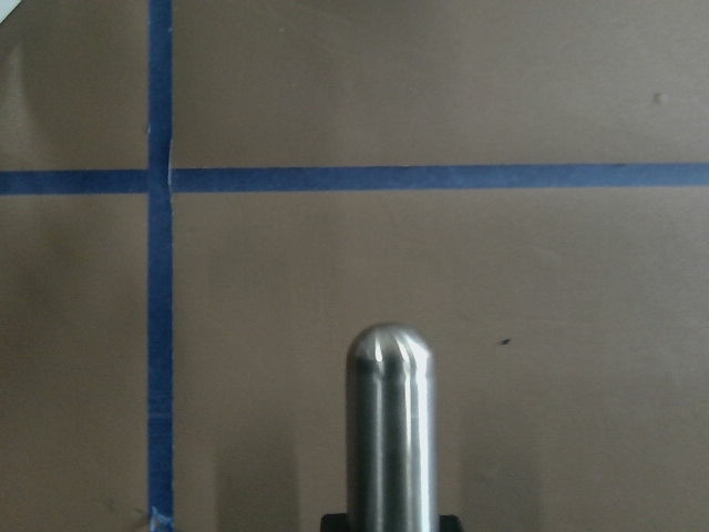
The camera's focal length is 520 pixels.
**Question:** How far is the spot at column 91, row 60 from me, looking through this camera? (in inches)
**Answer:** 8.2 inches

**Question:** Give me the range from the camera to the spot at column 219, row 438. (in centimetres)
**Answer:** 19.9 centimetres

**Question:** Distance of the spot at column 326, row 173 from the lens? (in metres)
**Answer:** 0.208 metres

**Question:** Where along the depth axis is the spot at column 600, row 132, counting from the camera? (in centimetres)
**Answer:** 21.2 centimetres

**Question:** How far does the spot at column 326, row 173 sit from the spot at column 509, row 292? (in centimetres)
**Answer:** 8.7 centimetres

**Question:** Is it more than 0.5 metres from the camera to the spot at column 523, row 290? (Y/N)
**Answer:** N

